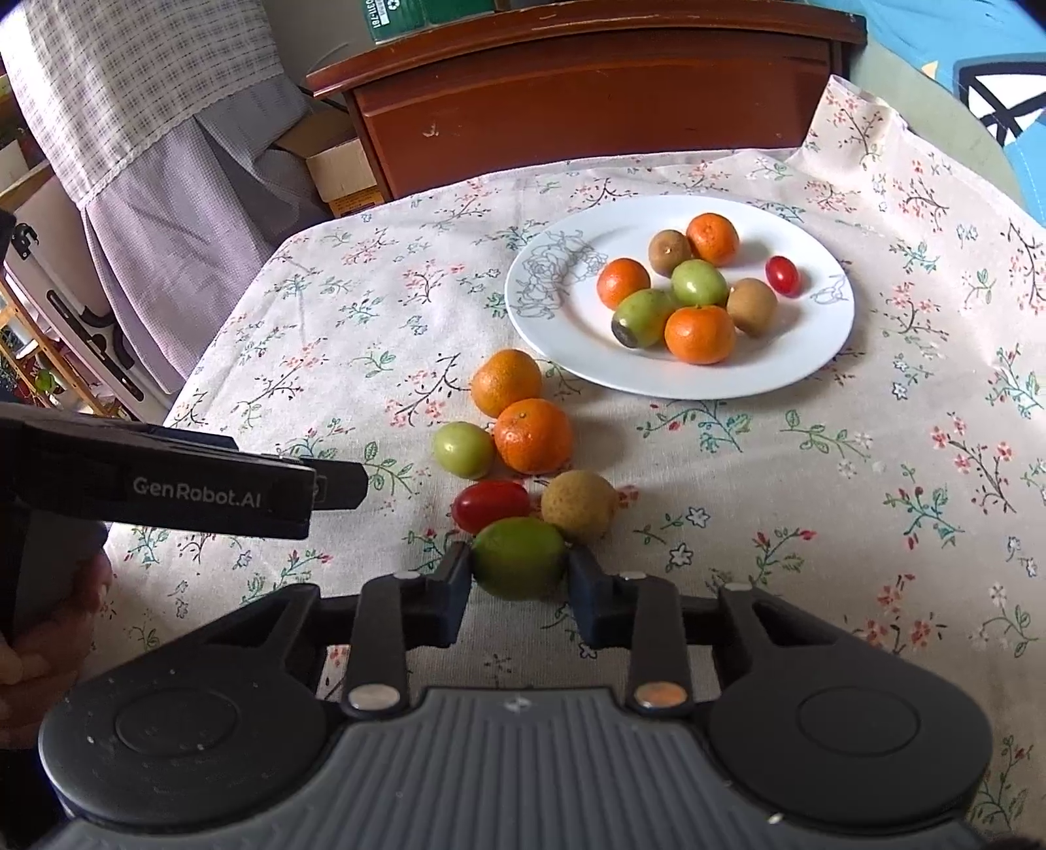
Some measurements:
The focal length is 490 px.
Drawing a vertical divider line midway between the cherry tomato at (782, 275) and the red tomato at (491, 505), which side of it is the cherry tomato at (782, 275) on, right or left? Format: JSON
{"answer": "right"}
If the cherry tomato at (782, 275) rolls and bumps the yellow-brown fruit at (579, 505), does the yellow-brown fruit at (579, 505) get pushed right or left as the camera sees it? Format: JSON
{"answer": "left"}
